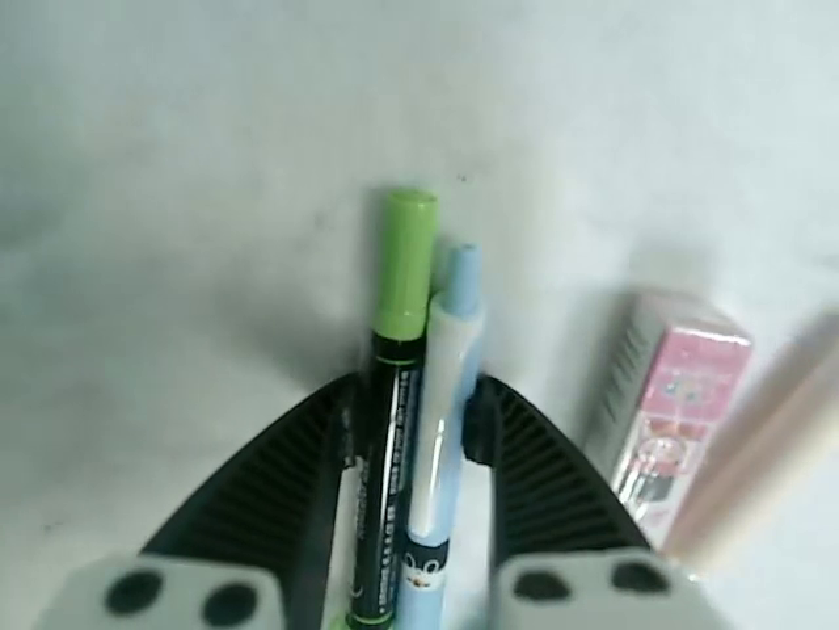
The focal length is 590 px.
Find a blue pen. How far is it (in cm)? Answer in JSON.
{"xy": [455, 311], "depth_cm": 13.9}
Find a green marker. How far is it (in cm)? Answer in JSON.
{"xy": [386, 412], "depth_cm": 15.0}
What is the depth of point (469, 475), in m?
0.175
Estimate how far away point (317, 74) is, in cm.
12.6
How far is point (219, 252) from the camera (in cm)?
14.2
